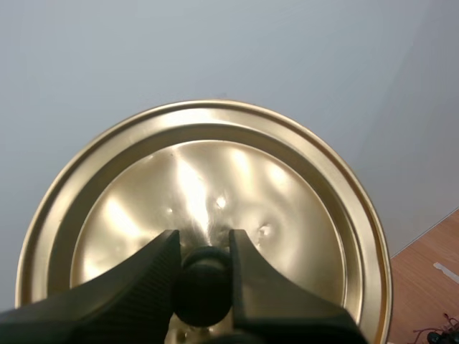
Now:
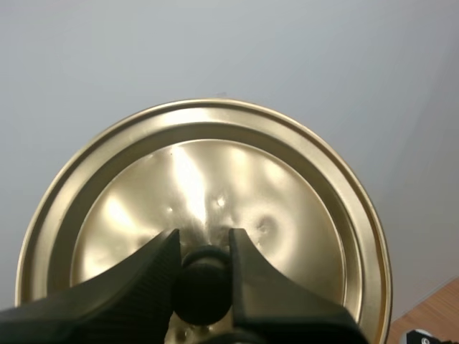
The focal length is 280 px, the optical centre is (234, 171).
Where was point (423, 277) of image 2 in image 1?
[390, 245]
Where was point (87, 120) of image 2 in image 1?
[20, 77]
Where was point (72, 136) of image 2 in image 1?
[2, 97]
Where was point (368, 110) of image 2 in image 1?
[347, 75]
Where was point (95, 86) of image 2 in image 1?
[26, 34]
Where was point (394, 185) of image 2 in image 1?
[368, 155]
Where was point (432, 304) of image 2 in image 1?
[396, 269]
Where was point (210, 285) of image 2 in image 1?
moved
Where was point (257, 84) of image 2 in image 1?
[226, 40]
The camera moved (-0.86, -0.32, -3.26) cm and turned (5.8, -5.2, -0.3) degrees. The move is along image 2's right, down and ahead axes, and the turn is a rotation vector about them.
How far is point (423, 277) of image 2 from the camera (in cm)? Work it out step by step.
Same point in image 1: (390, 245)
Lens distortion: small
Without the rotation = (390, 245) rotated by (-5.8, 5.2, 0.3) degrees = (431, 283)
Parallax in x = 431 - 423 = 8 px, too small to triangulate
Depth by eye ~ 54.6 cm
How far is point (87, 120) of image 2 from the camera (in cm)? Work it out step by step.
Same point in image 1: (20, 77)
Lens distortion: small
Without the rotation = (20, 77) rotated by (-5.8, 5.2, 0.3) degrees = (63, 111)
Parallax in x = 63 - 87 = -24 px
Pixels from centre = 63 - 234 = -171 px
Depth = (focal length * move right - pixels from centre * move ahead) / parallax = (280 * (-0.86) - (-171) * (-3.26)) / (-24) = (-240.8 - 557.46) / (-24) = -798.26 / (-24) = 33.3 cm
